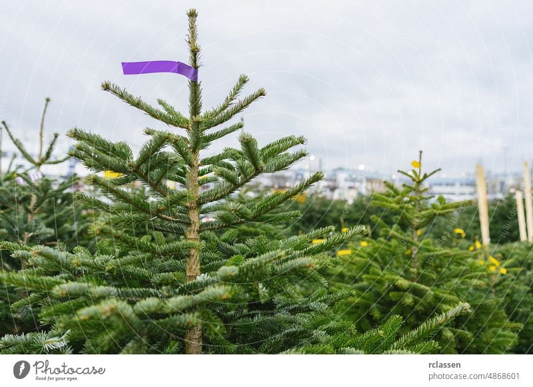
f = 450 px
Input: camera to the christmas tree at x=424, y=273 distance pls
a) 2.10 m
b) 1.39 m
Output: a
Input: Give me the depth of the tree trunk at x=193, y=253.
a) 1.08 m
b) 2.32 m
Output: a
Input: With the gripper opened to 0.015 m, will the purple ribbon fit between the fingers?
a) Yes
b) No
Output: b
Input: What's the span of the purple ribbon along its longest direction?
a) 0.17 m
b) 0.04 m
c) 0.09 m
Output: a
Input: Find the true width of the christmas tree at x=424, y=273.
a) 0.97 m
b) 2.04 m
c) 4.31 m
d) 0.46 m
Output: a
Input: Depth-wise, which is further back, the purple ribbon or the wooden stake at x=482, y=204?
a) the purple ribbon
b) the wooden stake
Output: b
